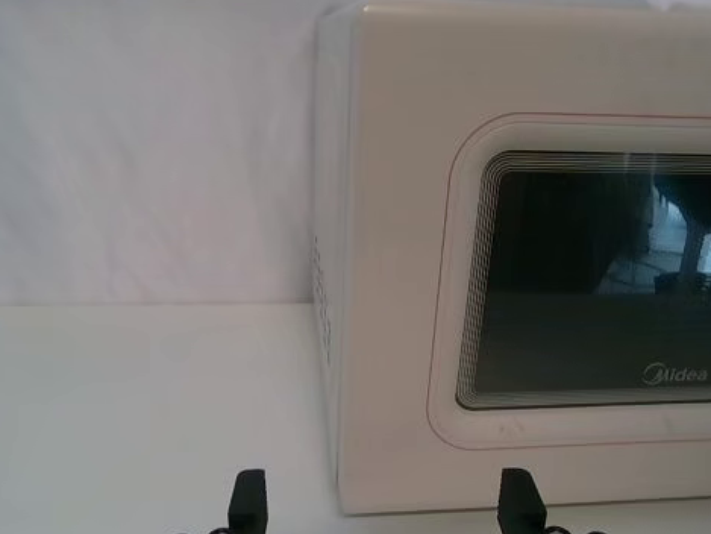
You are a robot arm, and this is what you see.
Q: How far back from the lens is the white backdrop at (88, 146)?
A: 50.3 centimetres from the camera.
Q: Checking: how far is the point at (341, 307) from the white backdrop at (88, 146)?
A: It comes to 34.2 centimetres.
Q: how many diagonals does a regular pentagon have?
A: a regular pentagon has five diagonals.
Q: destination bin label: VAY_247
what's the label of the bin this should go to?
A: VAY_247
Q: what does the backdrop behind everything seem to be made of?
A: it looks like it's made of white fabric.
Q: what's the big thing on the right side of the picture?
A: a microwave oven
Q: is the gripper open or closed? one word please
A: open
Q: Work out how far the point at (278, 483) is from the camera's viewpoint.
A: I'd estimate 34.1 centimetres.
